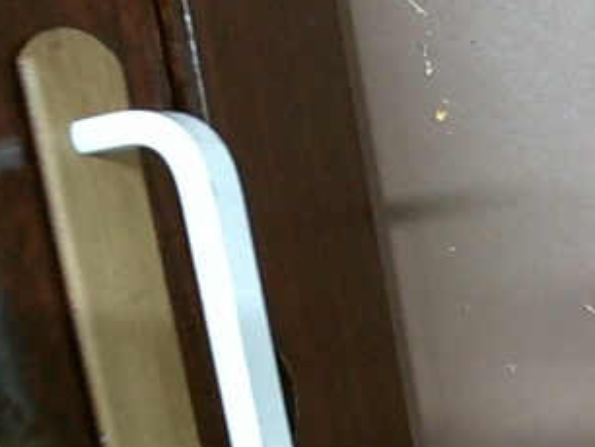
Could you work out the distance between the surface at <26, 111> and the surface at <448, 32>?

Just about 17.3 cm.

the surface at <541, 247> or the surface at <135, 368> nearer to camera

The surface at <135, 368> is closer.

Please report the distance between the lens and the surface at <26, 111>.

I'd say 16.2 cm.

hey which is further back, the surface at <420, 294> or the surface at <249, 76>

The surface at <420, 294> is deeper.

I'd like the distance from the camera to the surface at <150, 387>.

The depth is 18.0 cm.

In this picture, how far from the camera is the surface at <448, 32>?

28.4 cm.

